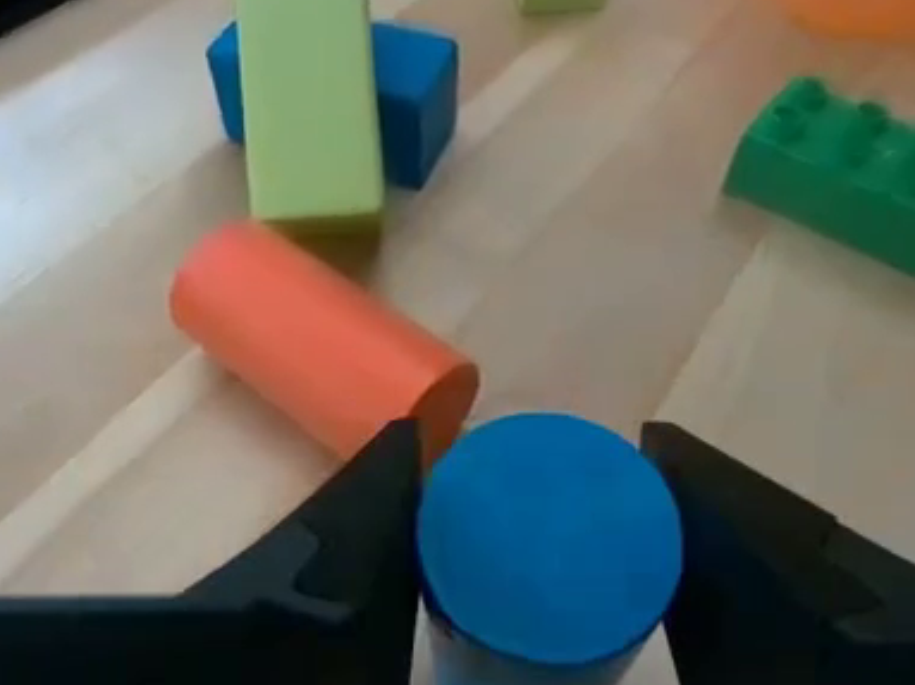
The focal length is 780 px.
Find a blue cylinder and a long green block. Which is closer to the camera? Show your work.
Blue cylinder: pixel (545, 516), depth: about 8.3 cm
Long green block: pixel (875, 180), depth: about 18.7 cm
Compare the depths: 8.3 < 18.7
Answer: blue cylinder
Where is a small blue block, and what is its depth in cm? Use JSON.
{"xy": [414, 53], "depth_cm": 19.8}
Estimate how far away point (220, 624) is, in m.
0.035
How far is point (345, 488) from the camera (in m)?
0.080
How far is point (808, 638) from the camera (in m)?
0.062
